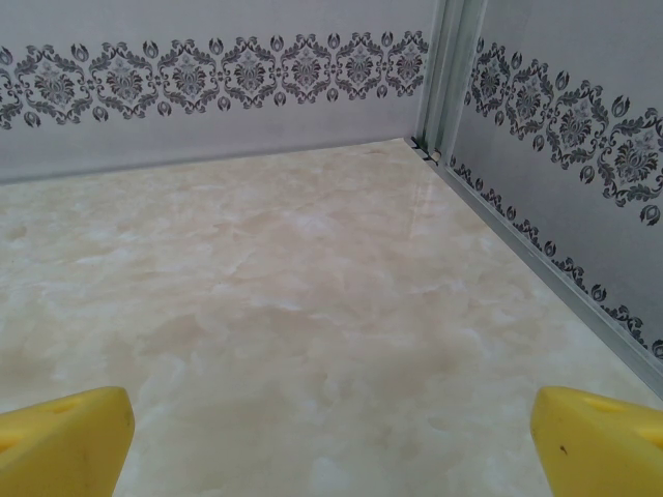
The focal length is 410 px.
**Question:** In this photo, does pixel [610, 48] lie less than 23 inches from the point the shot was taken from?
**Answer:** Yep

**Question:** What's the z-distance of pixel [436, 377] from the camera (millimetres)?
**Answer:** 230 millimetres

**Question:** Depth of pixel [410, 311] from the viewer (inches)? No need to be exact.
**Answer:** 10 inches

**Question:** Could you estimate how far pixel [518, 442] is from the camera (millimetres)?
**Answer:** 204 millimetres

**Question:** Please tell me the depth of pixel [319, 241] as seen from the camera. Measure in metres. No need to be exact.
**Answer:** 0.31 metres

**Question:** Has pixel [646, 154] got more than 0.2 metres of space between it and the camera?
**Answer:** Yep

